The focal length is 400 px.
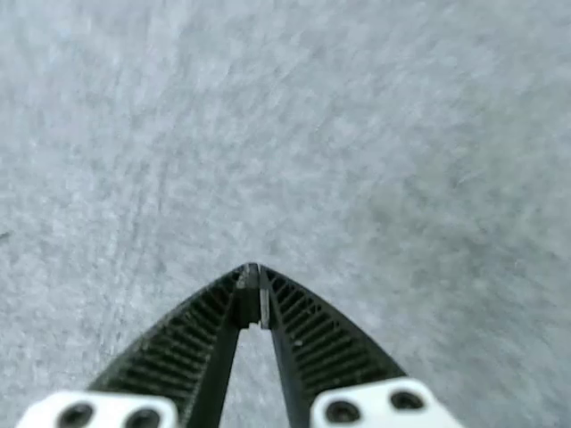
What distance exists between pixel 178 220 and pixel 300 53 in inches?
5.27

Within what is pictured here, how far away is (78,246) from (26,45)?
13.3 cm

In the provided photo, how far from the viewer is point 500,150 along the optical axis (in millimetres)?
265

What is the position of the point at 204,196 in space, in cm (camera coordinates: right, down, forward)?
(-4.4, -0.8, 25.6)

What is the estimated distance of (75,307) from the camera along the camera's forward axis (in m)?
0.249

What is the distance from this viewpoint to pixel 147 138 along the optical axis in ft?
0.847

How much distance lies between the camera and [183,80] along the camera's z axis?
26.2 centimetres

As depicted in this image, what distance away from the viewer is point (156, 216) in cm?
25.4

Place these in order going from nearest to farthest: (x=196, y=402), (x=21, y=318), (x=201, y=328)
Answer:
(x=196, y=402), (x=201, y=328), (x=21, y=318)

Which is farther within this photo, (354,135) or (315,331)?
(354,135)

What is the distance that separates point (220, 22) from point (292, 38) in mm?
48

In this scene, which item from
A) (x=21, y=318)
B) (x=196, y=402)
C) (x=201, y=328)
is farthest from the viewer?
(x=21, y=318)

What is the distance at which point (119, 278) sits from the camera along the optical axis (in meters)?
0.251

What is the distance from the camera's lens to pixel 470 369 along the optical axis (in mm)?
253

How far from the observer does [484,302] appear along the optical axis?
257 millimetres

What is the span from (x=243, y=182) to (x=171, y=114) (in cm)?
6.3

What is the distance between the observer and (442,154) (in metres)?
0.264

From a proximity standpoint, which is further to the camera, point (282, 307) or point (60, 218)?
point (60, 218)

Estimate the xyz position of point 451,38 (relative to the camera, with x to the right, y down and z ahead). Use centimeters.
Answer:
(11.7, -11.3, 27.0)

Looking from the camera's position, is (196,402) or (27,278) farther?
(27,278)

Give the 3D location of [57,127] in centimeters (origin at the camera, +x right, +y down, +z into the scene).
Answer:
(-13.7, -5.2, 25.7)

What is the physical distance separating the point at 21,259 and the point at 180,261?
9.7 centimetres

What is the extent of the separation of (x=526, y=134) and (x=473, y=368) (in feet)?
0.507
